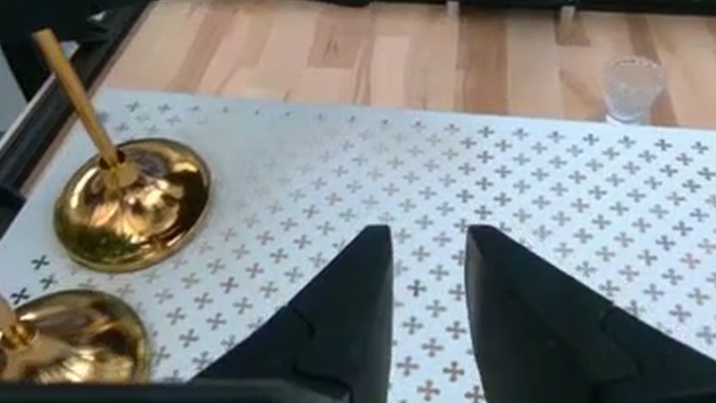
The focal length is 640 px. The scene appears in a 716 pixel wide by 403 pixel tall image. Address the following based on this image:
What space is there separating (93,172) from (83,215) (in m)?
0.023

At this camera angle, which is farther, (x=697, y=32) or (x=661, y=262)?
(x=697, y=32)

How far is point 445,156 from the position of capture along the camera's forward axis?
306 mm

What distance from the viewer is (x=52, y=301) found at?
25.6cm

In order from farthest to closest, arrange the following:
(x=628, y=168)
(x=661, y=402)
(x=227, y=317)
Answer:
(x=628, y=168), (x=227, y=317), (x=661, y=402)

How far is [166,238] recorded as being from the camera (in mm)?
275

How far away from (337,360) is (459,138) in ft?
0.853

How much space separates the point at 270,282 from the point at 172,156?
8.1 centimetres

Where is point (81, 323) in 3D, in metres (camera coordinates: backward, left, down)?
(-0.248, 0.105, 0.046)

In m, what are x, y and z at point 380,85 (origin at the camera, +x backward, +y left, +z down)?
(-0.562, -0.020, -0.104)

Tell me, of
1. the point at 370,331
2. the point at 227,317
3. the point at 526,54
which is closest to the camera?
the point at 370,331

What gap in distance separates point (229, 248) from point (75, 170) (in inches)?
3.65

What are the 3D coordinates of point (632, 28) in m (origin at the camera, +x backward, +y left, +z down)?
(-0.599, -0.267, -0.168)

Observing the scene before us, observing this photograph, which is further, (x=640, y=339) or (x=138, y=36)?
(x=138, y=36)

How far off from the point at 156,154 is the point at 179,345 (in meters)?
0.095

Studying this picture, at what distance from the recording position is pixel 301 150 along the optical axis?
315 mm

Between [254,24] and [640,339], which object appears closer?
[640,339]

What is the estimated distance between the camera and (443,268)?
0.264 meters

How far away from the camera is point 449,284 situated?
25.9 cm

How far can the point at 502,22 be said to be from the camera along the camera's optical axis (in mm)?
614

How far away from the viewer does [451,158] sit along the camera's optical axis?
1.001 feet

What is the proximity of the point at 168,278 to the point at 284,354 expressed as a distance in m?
0.216

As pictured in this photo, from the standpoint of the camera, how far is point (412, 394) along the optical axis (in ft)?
0.754
